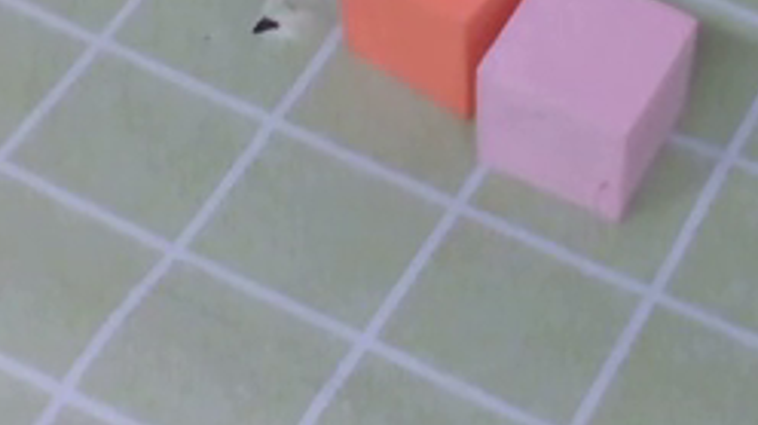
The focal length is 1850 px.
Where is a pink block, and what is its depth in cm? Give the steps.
Position in the image: (585, 74)
Edge pixels: (491, 49), (674, 127)
Apparent size = sqrt((674 - 491)^2 + (127 - 49)^2) = 199 px
Real size ≈ 4.4 cm
Depth = focal length * real size / apparent size = 1850 * 4.4 / 199 = 40.9 cm
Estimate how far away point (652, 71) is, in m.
0.388
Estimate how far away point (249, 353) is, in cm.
38.8
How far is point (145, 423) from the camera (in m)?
0.378
